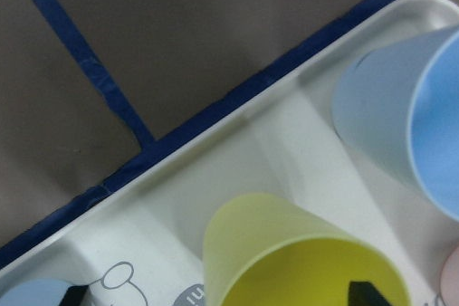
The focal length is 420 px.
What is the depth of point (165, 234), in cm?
22.5
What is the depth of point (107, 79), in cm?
21.0
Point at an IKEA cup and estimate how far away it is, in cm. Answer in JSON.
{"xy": [282, 267], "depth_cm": 22.5}
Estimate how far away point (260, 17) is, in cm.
21.3
